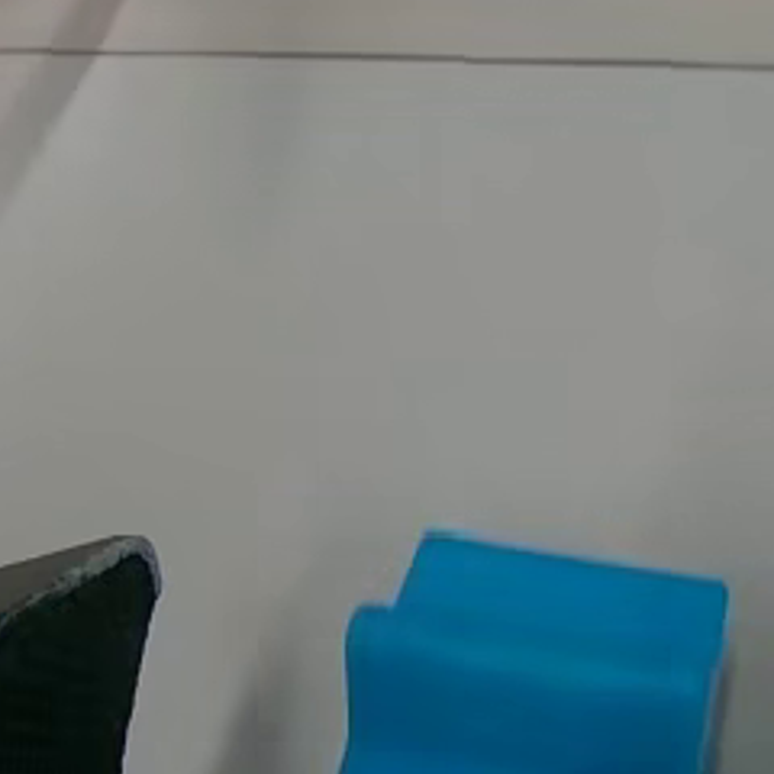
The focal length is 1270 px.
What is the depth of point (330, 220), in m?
0.177
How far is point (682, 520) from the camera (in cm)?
13.5
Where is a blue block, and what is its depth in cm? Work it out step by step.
Pixel: (530, 736)
Opposite edges: (346, 706), (712, 768)
Size in the image = sqrt((712 - 346)**2 + (768 - 706)**2) = 371 px
Actual size ~ 3.1 cm
Distance from the camera = focal length * actual size / size in the image = 1270 * 3.1 / 371 = 10.6 cm
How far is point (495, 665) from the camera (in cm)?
10.4
